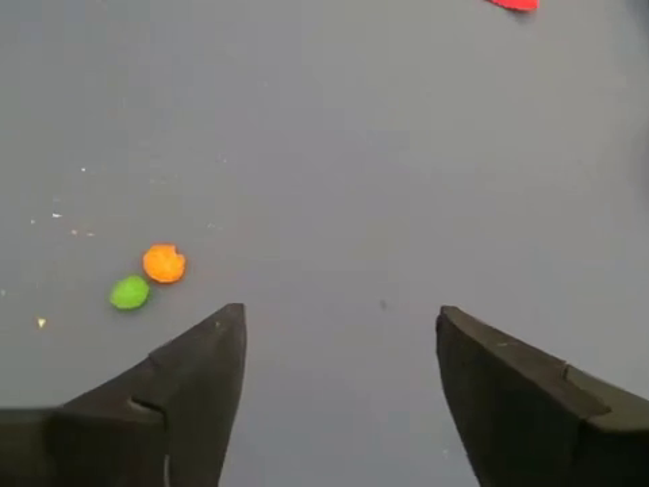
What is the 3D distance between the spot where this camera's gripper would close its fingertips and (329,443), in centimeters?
8.8

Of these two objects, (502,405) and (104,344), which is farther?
(104,344)

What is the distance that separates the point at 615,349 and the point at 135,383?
23.4 cm

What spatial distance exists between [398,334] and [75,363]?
0.131 metres

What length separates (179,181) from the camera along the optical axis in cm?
19.1

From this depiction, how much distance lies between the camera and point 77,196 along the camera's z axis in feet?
0.584

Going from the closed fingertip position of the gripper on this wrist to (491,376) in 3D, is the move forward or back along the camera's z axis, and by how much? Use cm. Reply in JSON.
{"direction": "back", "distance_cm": 2.8}

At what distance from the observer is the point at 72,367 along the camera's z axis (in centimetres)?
15.9

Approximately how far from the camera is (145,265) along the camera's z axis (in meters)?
0.173

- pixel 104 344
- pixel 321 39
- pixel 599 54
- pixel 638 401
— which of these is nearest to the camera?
pixel 638 401

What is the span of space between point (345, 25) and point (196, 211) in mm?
135

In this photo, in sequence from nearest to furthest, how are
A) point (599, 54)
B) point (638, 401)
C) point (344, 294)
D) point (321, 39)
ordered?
point (638, 401) < point (344, 294) < point (321, 39) < point (599, 54)

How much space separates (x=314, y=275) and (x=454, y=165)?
0.319 ft

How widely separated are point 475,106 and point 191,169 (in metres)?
0.157

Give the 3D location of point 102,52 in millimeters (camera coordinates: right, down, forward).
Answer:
(-105, -90, 200)

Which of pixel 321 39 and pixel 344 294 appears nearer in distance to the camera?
pixel 344 294

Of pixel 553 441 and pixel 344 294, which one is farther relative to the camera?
pixel 344 294

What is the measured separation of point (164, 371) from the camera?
67 mm

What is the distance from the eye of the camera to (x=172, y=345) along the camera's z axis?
7.8 centimetres

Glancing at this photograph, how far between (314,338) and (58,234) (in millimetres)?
113

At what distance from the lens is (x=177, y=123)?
199 mm

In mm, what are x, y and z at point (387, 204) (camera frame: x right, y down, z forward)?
(30, -19, 213)

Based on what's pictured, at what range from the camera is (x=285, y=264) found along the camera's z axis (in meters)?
0.192

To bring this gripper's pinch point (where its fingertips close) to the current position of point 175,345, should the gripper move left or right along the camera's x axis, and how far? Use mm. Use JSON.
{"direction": "left", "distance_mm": 32}

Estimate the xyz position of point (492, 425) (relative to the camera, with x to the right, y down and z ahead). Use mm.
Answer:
(31, 34, 82)

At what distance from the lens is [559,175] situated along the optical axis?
245 mm

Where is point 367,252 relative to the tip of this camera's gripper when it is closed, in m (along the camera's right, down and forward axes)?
(0.014, -0.015, 0.093)
